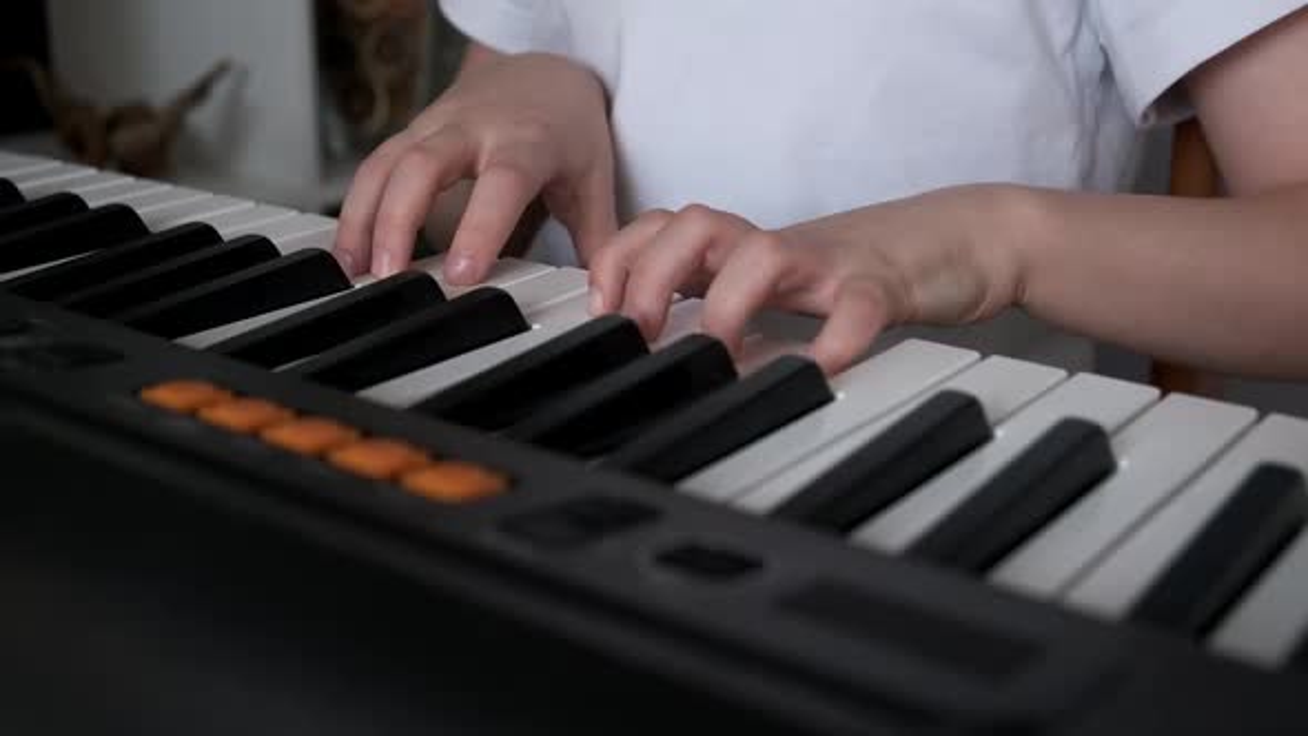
Q: Would you say the white key at 976,380 sits under 120 cm away from the camera?
A: yep
Q: Estimate how far from the lens the black key at 417,340 is. I need it in centimetres.
A: 60
Q: Which one is more distant from the lens: the row of orange buttons or pixel 1173,267?
A: pixel 1173,267
Q: Who's closer to the camera, pixel 695,174 or pixel 264,484?
A: pixel 264,484
Q: Let me know whether pixel 876,479 is farther from the camera than 33 cm.
A: yep
Q: how far is the white key at 976,380 from the black key at 417,340 in real life
I need it in centimetres.
A: 14
